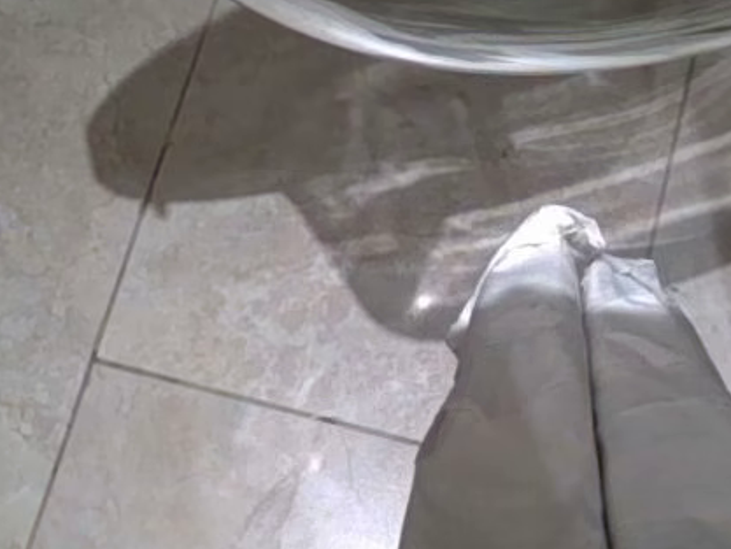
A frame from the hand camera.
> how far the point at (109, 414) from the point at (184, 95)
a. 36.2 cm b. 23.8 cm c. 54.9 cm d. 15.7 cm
b. 23.8 cm
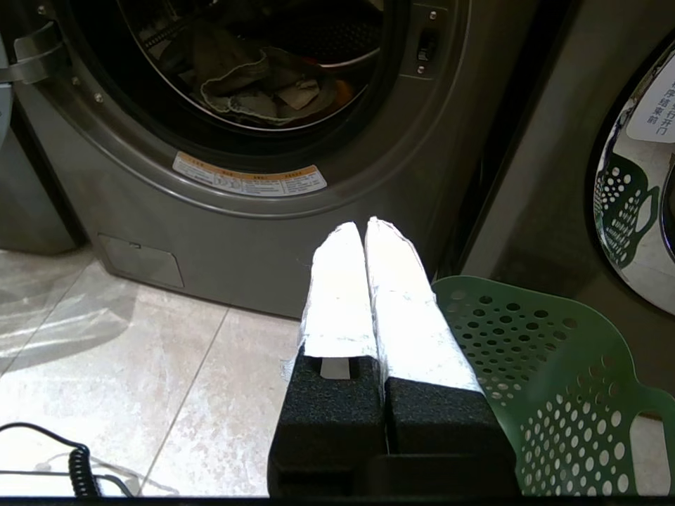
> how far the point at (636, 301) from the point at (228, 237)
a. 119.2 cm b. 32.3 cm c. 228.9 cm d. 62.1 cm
d. 62.1 cm
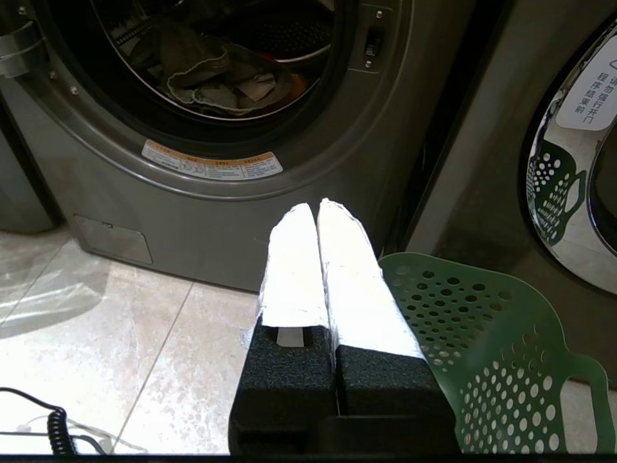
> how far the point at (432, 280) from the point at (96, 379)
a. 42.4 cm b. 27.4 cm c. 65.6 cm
c. 65.6 cm
